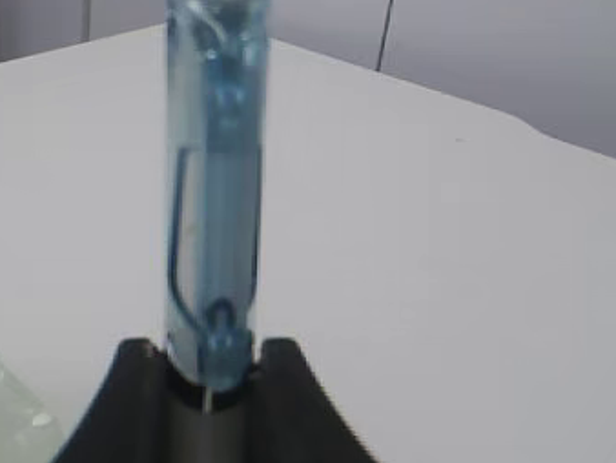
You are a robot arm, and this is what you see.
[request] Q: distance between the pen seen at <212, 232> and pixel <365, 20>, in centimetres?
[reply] 91.3
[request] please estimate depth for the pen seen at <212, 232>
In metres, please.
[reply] 0.100
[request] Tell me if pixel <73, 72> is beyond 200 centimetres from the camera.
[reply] No.
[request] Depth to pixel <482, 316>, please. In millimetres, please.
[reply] 550
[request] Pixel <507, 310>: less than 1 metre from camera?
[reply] Yes.
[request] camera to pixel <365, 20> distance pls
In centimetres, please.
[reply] 98.0
